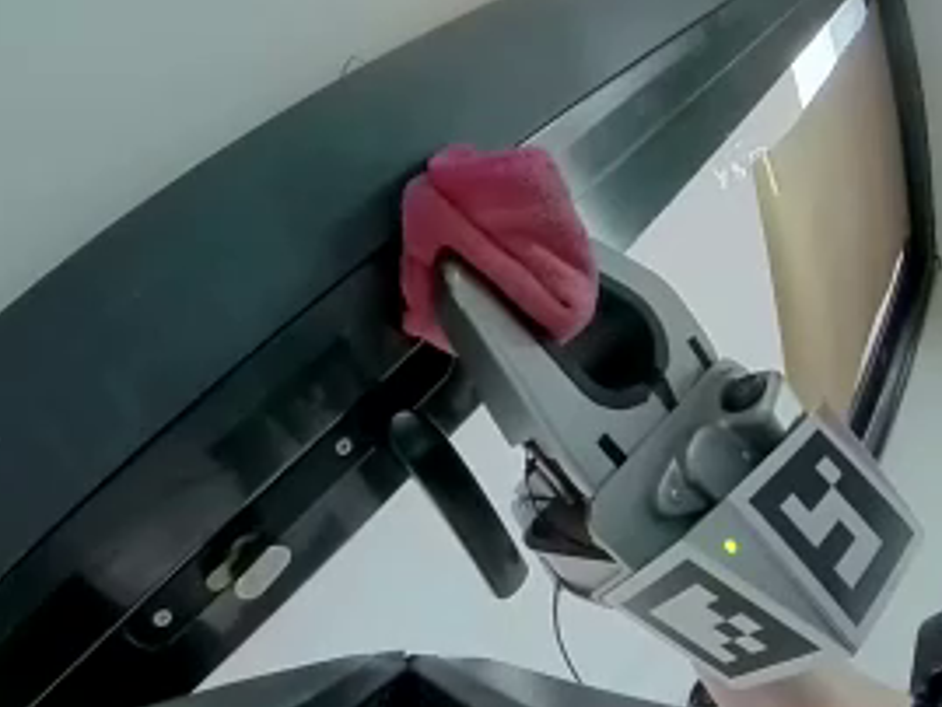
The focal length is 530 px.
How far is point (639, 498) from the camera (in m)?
0.17
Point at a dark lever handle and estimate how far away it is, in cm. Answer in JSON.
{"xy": [456, 505], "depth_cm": 23.2}
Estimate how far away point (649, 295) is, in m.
0.21
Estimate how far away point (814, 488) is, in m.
0.14
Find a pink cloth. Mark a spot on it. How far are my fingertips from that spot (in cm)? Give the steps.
Where the fingertips would meet: pixel (458, 610), depth ≈ 11.0 cm
Pink cloth: pixel (499, 232), depth ≈ 18.6 cm
Forward = object depth − fingertip depth = 18.6 − 11.0 = 7.6 cm
Right of the fingertips ≈ 2.0 cm
Down from the fingertips ≈ -10.2 cm
Total distance = √(forward² + right² + down²) = √(7.6² + 2.0² + (-10.2)²) = 12.9 cm
